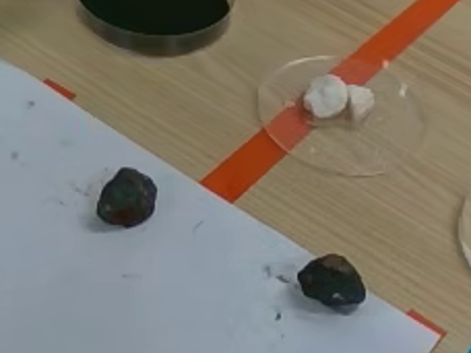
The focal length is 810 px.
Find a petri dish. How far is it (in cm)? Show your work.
Position in the image: (343, 147)
Opposite edges: (257, 102), (424, 130)
Apparent size = sqrt((424 - 257)^2 + (130 - 102)^2) = 169 px
Real size: about 9.0 cm
Distance = focal length * real size / apparent size = 810 * 9.0 / 169 = 43.1 cm
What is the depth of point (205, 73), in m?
0.436
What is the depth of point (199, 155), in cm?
39.8
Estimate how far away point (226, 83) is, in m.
0.432
